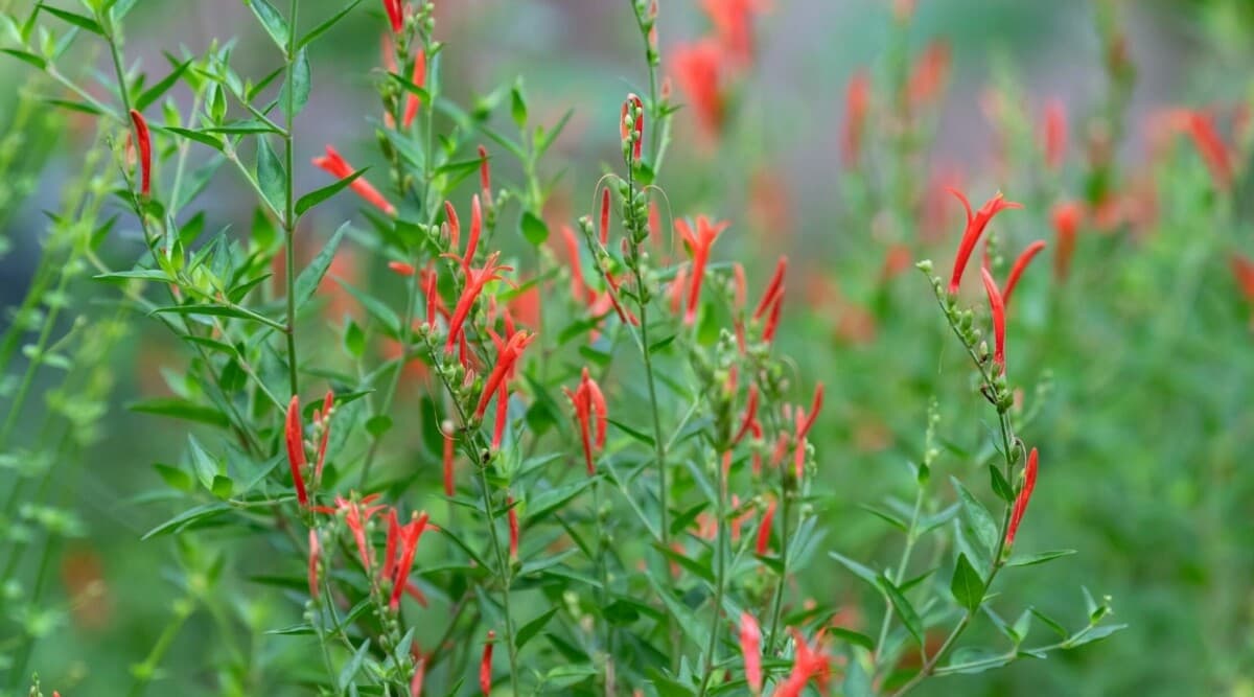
The elongated flower tube at <997, 319>, length end to end?
(A) 9 millimetres
(B) 16 millimetres
(C) 30 millimetres
C
Next, the distance between the green leaf at <181, 410> and the elongated flower tube at <997, 319>.
(A) 275 millimetres
(B) 485 millimetres
A
At what distance from the camera does the green leaf at <181, 410> appear?
(A) 380 millimetres
(B) 711 millimetres
(C) 2490 millimetres
(D) 1331 millimetres
B
